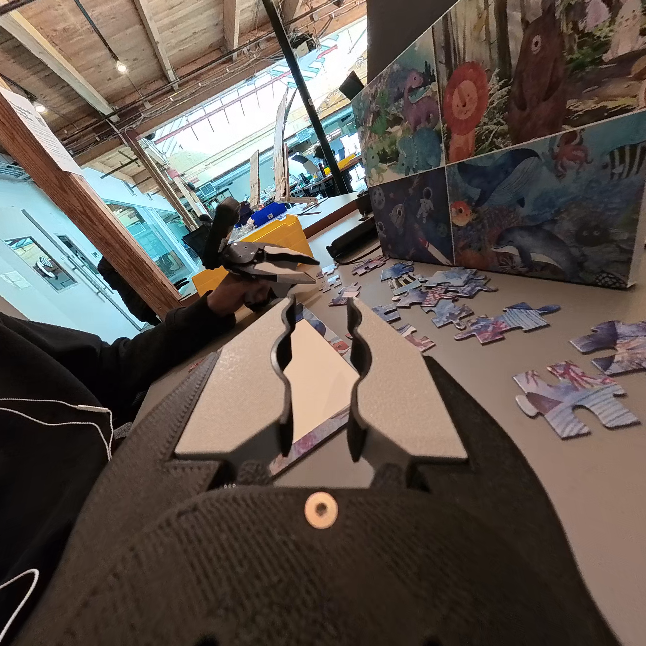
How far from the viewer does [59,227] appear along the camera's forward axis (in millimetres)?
4447

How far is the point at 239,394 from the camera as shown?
7.8 centimetres

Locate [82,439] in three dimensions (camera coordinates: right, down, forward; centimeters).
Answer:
(-29.6, 14.3, 33.3)

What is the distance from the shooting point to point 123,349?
1.640ft

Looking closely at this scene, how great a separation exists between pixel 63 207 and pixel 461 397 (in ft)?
7.46

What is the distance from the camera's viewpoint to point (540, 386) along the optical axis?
0.17 metres

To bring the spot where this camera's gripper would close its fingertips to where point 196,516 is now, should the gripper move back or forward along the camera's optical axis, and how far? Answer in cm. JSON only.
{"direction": "back", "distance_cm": 10.4}

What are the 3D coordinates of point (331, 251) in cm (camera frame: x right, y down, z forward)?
(1.8, -14.2, 53.6)

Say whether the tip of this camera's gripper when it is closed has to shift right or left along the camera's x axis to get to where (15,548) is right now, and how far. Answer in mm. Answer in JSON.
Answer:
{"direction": "left", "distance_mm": 262}

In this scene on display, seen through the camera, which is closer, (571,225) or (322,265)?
(571,225)

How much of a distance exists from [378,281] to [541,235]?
0.20 m

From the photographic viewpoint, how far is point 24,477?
0.871 feet

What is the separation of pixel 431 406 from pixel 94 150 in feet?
23.02

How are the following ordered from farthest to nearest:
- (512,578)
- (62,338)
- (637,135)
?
(62,338)
(637,135)
(512,578)

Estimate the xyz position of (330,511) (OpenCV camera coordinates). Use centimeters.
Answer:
(0.1, 3.6, 5.2)

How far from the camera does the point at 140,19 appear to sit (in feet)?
11.70

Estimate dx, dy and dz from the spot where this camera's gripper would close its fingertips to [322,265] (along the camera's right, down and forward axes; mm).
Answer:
(0, -108, 428)

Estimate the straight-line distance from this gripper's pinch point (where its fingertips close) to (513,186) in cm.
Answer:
20.7

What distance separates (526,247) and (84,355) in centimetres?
62.5

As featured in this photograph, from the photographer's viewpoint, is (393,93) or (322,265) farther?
(322,265)

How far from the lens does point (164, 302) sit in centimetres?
191.2

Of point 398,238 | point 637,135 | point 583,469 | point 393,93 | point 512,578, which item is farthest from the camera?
point 398,238

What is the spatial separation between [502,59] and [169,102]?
6740 millimetres

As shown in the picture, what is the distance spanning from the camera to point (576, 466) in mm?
130

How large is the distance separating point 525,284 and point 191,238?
3706mm

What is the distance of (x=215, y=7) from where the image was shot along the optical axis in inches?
160.10

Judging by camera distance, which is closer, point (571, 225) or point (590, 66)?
point (590, 66)
